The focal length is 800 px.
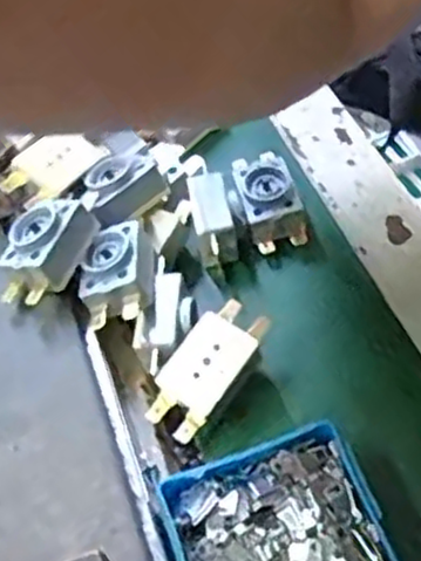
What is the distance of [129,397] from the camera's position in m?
0.342

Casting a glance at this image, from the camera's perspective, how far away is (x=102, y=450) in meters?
0.301

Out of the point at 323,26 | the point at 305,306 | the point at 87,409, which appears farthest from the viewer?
the point at 305,306

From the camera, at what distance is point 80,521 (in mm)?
284

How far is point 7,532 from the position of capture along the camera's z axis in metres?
0.286

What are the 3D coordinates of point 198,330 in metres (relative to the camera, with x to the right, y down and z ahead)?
(-0.005, 0.020, 0.332)

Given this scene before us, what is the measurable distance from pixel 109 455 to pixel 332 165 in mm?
188

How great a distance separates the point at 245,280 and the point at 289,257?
0.023 meters

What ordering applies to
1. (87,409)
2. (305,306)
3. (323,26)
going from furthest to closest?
(305,306)
(87,409)
(323,26)

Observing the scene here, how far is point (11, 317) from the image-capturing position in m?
0.335

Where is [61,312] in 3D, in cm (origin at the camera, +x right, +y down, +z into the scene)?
(-6.2, 1.3, 33.3)

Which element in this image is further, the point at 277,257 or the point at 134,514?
the point at 277,257

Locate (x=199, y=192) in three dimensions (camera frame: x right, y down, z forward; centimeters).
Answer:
(-0.5, -4.0, 36.4)

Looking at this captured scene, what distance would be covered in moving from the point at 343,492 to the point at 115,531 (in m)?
0.080

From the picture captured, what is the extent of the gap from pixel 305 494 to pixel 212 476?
34mm

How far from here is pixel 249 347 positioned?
1.066 feet

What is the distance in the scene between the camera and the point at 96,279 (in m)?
0.334

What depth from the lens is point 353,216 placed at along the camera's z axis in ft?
1.250

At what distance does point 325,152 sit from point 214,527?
19.9 centimetres

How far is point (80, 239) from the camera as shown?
34.1 cm

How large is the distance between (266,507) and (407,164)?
1.459 feet

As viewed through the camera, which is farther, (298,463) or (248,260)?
(248,260)
